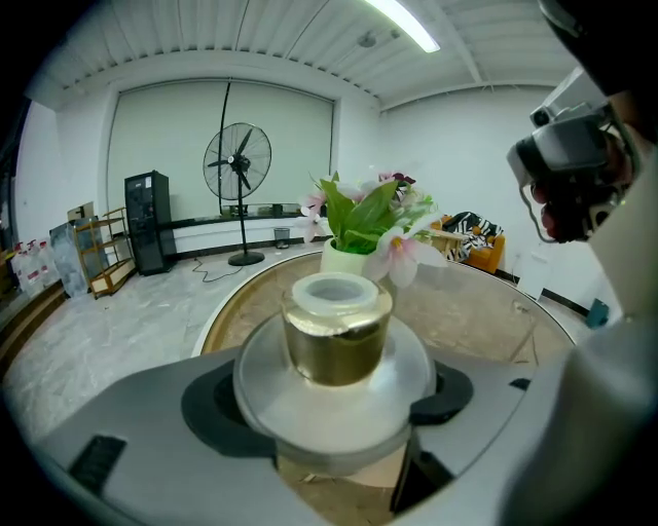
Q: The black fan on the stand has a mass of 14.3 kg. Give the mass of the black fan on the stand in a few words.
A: 14.3 kg
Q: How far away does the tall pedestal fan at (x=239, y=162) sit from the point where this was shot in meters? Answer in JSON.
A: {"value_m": 1.25}
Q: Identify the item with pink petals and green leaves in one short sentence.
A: It is a flower arrangement in a pale pot.
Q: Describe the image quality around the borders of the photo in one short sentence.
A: The borders are dark and distorted by a wide fisheye lens.
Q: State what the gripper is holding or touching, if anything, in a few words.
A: A gold-sided object with a whitish top
